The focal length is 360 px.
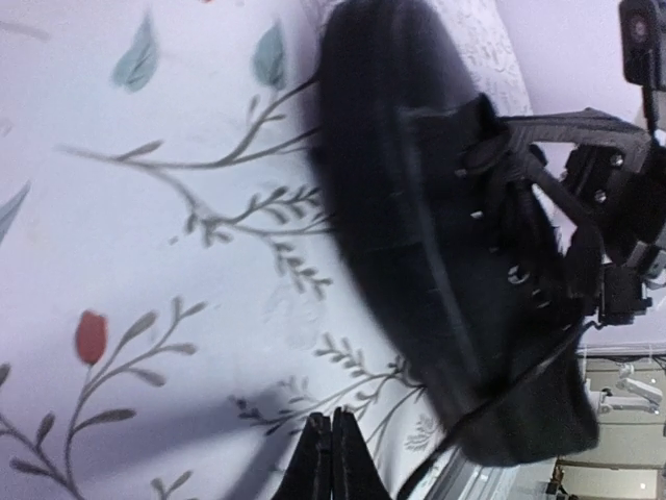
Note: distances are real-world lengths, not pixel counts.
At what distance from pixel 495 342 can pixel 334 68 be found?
0.11 meters

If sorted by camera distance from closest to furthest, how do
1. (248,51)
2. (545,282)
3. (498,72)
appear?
1. (248,51)
2. (545,282)
3. (498,72)

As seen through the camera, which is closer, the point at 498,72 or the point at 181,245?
the point at 181,245

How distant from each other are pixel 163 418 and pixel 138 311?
0.03 meters

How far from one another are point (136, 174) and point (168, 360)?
43mm

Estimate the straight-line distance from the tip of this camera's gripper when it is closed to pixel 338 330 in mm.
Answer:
32

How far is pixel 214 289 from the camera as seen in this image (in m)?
0.08

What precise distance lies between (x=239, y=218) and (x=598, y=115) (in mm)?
196

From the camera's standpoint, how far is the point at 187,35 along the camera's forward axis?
8.1 centimetres

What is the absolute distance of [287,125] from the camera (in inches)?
4.19

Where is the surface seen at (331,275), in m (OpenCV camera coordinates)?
(0.000, 0.010, 0.114)

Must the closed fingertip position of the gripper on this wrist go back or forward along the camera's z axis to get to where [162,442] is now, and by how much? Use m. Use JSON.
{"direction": "back", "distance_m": 0.026}

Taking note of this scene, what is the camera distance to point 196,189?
8.2 cm

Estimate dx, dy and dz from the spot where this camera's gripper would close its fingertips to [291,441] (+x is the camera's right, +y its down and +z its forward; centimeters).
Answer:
(-1.2, 0.7, 0.2)

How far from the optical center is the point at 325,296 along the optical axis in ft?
0.37

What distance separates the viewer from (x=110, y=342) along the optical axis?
0.06m

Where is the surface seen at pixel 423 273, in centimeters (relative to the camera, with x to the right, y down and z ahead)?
(2.8, 0.9, 10.4)

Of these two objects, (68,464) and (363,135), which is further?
(363,135)

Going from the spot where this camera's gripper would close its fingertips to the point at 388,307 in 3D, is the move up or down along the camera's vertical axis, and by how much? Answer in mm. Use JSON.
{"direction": "up", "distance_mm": 31}

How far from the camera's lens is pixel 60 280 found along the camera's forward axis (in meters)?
0.06

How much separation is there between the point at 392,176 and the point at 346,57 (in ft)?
0.14

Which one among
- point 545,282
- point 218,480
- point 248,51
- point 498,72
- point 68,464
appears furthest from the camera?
point 498,72

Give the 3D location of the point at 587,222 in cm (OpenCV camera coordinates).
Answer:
(12.4, -1.1, 14.0)

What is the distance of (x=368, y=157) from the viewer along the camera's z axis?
10.3 cm

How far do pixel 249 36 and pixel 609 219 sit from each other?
0.607 feet

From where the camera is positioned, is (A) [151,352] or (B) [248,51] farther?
(B) [248,51]

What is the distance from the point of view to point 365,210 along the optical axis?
10.7 centimetres
